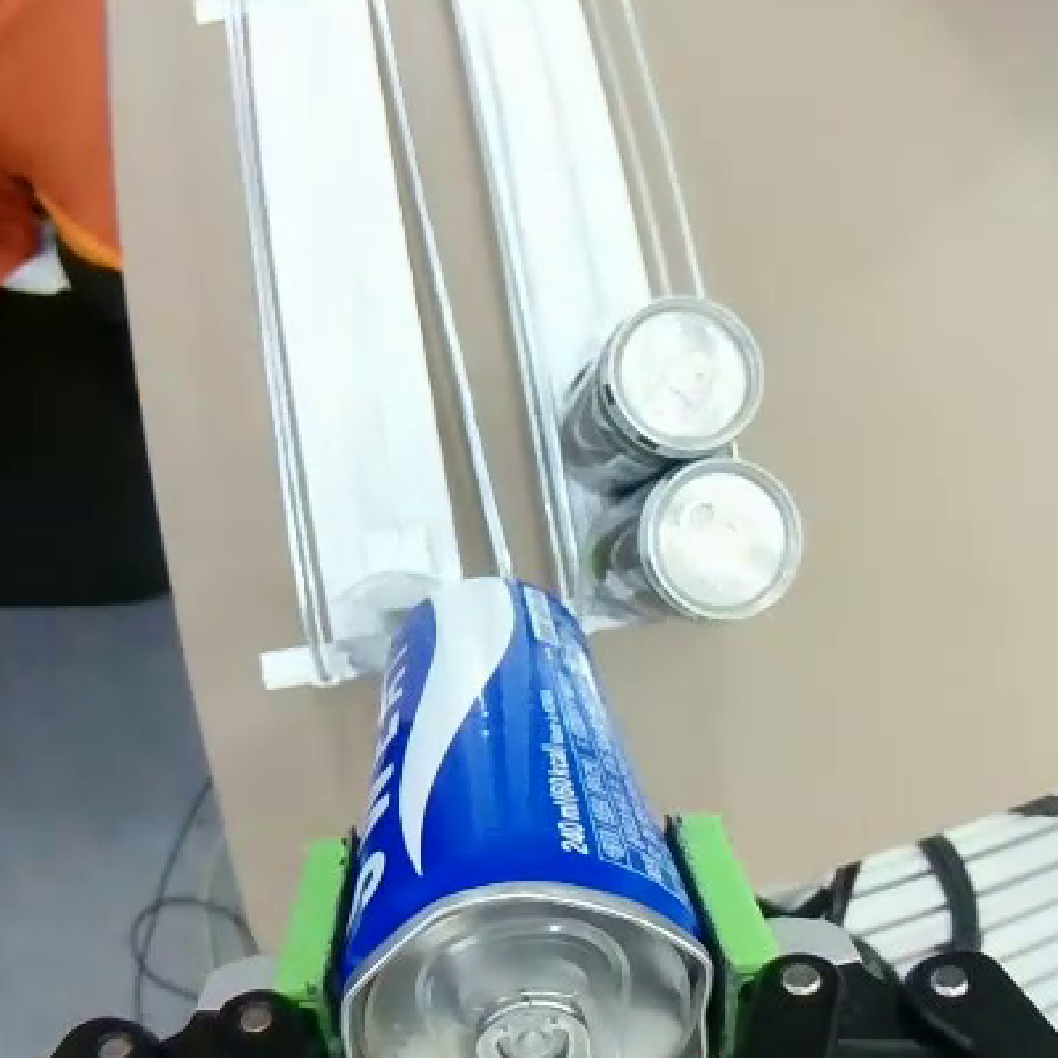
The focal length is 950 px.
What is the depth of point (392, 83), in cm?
44.8
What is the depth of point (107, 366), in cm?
93.8
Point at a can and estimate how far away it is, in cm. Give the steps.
Location: (670, 392)
Edge pixels: (628, 322), (685, 458)
Apparent size = √((685 - 628)² + (458 - 322)²) = 147 px
Real size ≈ 5.1 cm
Depth = focal length × real size / apparent size = 950 × 5.1 / 147 = 33.0 cm
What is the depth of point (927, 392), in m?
0.470
